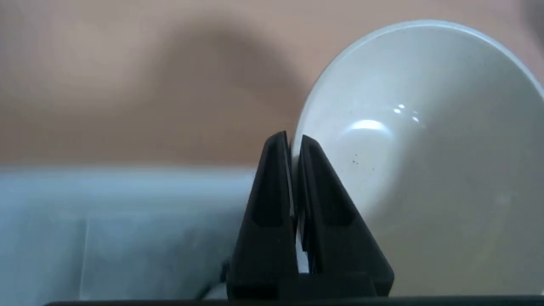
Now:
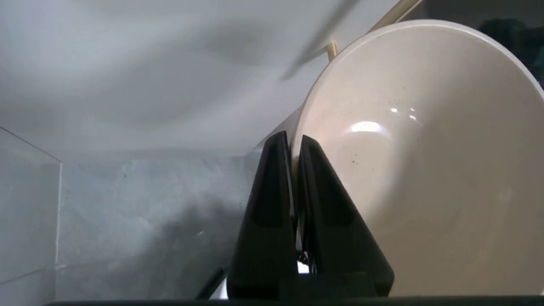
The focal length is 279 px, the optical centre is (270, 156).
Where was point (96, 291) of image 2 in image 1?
out of view
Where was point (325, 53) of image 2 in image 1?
hidden
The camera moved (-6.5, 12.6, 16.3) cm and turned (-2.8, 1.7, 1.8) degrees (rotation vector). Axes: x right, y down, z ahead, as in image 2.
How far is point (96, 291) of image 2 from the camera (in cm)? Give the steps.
In image 1: out of view, so can't triangulate
Depth ≈ 64.2 cm
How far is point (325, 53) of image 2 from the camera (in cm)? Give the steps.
In image 1: hidden, so can't triangulate
Depth ≈ 27.9 cm
